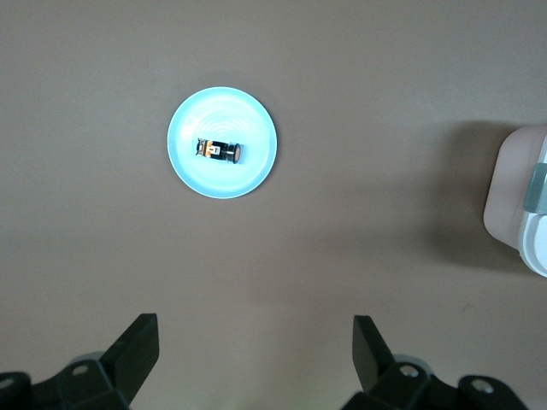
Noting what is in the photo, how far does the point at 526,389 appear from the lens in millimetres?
637

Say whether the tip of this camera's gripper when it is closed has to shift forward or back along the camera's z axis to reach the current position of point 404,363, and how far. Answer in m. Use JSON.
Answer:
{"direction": "back", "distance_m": 0.055}

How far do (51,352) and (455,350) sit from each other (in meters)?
0.791

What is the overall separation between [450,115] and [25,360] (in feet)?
3.041

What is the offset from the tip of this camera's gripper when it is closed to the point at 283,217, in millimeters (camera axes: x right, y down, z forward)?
(23, -47, 429)

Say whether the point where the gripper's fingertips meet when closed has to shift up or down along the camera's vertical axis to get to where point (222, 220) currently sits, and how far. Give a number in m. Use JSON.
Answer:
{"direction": "up", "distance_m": 0.040}

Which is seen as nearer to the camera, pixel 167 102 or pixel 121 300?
pixel 167 102

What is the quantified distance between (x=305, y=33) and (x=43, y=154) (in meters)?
0.504

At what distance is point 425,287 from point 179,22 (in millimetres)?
630

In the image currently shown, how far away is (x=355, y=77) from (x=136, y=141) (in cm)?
39.1

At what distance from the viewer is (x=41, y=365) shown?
0.659 m

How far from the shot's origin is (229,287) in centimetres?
61.9

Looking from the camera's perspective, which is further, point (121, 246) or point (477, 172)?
point (121, 246)

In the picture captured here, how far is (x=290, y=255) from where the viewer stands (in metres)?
0.605

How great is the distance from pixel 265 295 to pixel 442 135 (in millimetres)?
422

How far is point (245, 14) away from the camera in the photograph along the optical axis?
53.7cm

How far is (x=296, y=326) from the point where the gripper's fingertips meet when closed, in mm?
495

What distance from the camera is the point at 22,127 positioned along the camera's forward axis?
57.9 centimetres

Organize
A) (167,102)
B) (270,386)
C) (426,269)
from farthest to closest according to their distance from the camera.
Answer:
1. (270,386)
2. (426,269)
3. (167,102)

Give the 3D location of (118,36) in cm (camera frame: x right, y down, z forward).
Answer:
(-26.4, -28.8, 54.9)

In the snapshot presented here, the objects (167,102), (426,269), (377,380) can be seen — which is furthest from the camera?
(426,269)

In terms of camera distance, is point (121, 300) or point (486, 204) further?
point (121, 300)

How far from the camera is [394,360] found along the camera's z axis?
4.59 inches

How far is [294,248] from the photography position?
603 millimetres

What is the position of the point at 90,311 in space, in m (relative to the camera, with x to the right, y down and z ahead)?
(-0.360, 0.199, 0.636)

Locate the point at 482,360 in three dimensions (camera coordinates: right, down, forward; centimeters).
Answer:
(39.5, 29.0, 62.9)

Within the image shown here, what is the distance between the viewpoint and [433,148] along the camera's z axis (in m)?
0.565
